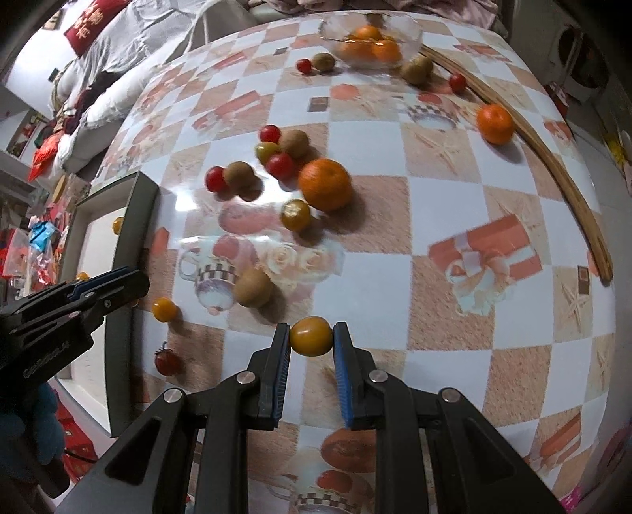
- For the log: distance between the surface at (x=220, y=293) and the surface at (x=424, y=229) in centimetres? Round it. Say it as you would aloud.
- Sixteen centimetres
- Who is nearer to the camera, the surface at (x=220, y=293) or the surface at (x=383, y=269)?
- The surface at (x=383, y=269)
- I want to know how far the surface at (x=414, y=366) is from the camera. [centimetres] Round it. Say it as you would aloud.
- Fourteen centimetres
